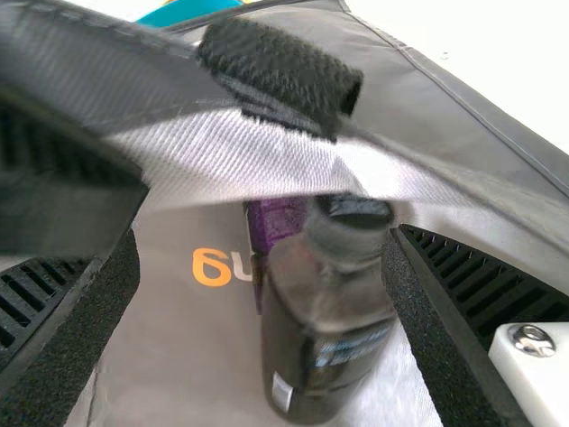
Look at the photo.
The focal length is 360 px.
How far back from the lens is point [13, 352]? Estimated at 2.5 inches.
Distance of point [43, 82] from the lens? That's 3.1 inches.
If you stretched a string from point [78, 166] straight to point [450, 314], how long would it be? Around 3.4 inches.
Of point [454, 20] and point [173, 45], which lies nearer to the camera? Point [173, 45], I think.
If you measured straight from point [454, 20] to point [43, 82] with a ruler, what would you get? approx 16.9 inches
